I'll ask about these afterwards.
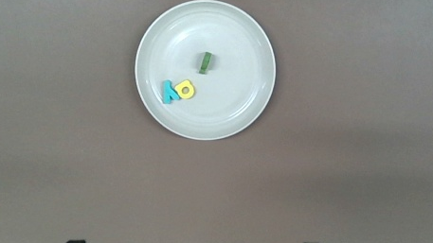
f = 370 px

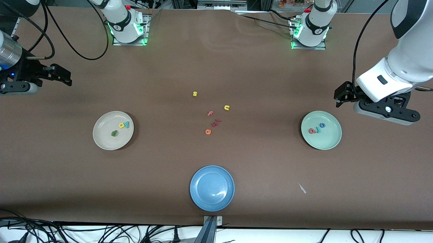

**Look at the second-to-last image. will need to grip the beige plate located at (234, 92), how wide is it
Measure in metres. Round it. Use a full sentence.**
The estimated width of the beige plate located at (234, 92) is 0.20m.

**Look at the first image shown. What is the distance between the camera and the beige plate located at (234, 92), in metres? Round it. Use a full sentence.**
From where the picture was taken, the beige plate located at (234, 92) is about 0.55m away.

